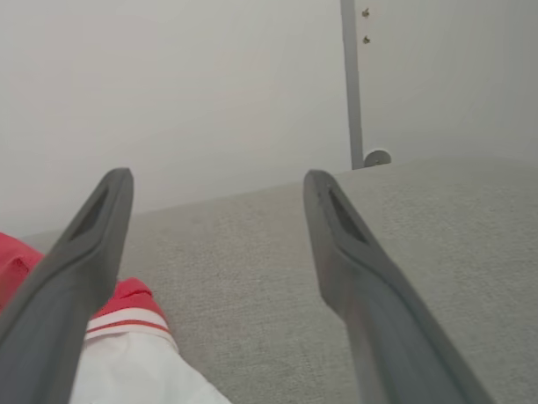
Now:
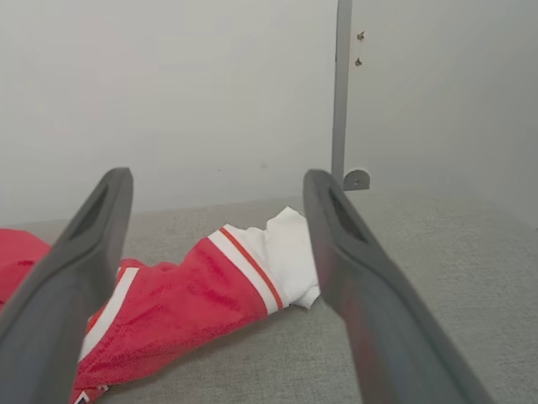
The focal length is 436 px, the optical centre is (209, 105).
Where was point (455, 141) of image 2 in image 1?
[475, 109]
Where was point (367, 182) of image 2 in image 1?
[388, 158]
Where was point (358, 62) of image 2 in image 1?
[366, 40]
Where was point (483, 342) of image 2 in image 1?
[536, 294]
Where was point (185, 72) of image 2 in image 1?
[193, 66]
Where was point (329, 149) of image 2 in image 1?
[347, 130]
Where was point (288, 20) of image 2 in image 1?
[291, 2]
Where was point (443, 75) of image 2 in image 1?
[454, 42]
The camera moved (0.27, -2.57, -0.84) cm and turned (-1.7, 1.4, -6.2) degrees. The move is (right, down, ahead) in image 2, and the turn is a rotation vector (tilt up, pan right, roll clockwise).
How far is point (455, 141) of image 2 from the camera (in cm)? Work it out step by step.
Same point in image 1: (475, 109)
Lens distortion: small
With the camera's turn undone = (475, 109) rotated by (1.7, -1.4, 6.2) degrees = (459, 124)
Shift in y = 124 - 141 = -17 px
Pixels from centre = 124 - 105 = 19 px
Depth = (focal length * move down - pixels from centre * move ahead) / shift = (436 * (-2.57) - 19 * (-0.84)) / (-17) = (-1120.52 - (-15.96)) / (-17) = -1104.56 / (-17) = 65.0 cm
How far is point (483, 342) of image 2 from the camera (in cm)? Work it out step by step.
Same point in image 1: (536, 294)
Lens distortion: too large to triangulate
Depth ≈ 27.7 cm
